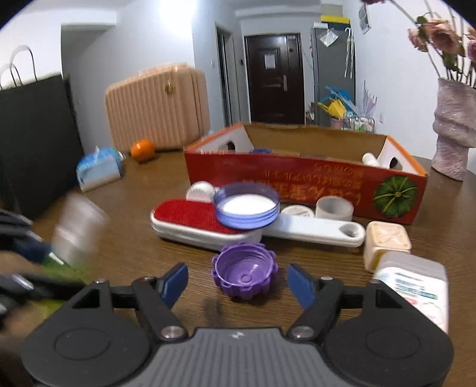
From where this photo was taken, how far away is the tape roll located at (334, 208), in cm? 23.7cm
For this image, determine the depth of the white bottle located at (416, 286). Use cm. 10.6cm
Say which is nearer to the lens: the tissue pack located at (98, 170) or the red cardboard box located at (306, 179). the red cardboard box
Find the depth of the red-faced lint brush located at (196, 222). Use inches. 8.8in
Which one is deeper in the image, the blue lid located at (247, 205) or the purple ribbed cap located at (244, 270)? the blue lid
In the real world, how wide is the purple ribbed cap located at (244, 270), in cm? 5.3cm
